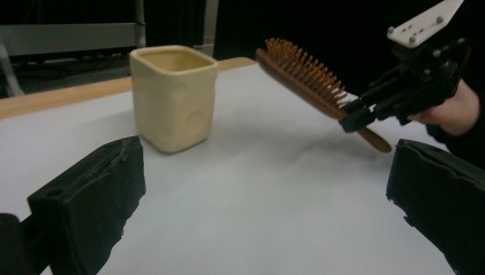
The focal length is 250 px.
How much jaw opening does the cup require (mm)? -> I'd estimate 98 millimeters.
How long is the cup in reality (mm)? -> It comes to about 138 millimeters.
